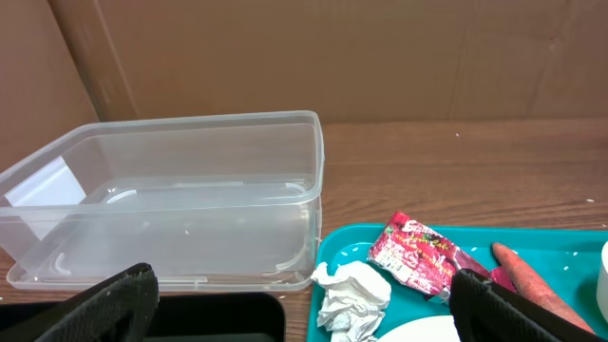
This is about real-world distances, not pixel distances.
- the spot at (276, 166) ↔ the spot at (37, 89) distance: 51.5 cm
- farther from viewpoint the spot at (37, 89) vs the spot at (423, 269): the spot at (37, 89)
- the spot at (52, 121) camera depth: 61.2 cm
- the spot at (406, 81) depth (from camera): 56.7 cm
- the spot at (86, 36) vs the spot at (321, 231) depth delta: 25.2 cm
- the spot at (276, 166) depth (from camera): 42.8 cm
